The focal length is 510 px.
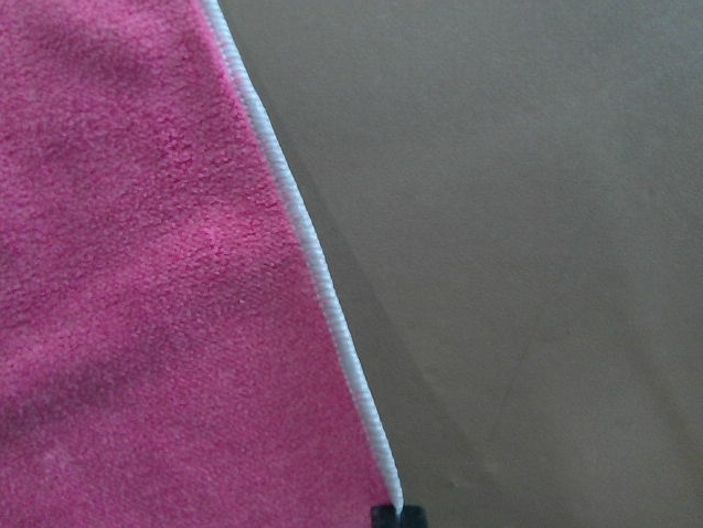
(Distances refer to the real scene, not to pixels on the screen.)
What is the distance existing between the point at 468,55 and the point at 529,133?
3.3 centimetres

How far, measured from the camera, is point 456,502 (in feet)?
0.56

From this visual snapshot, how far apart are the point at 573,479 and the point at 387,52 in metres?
0.15

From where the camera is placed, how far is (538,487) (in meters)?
0.17

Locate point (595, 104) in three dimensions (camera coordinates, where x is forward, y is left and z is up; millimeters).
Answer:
(165, -79, 52)

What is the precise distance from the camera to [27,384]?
0.592 ft

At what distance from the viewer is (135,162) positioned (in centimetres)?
17.8

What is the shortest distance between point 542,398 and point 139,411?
13.7 centimetres

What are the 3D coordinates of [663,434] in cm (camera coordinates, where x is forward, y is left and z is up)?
(16.4, -10.1, -5.5)

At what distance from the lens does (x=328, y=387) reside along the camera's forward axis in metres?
0.17

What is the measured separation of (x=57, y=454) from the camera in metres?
0.18

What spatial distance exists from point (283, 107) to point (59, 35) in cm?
8.6

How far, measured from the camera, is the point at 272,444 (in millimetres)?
174

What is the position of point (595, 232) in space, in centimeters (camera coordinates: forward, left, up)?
(16.6, -7.9, 1.0)

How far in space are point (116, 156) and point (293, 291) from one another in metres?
0.08

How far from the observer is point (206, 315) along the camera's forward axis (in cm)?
17.5

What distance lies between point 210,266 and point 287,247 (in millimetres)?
27

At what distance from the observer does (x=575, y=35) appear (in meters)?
0.17
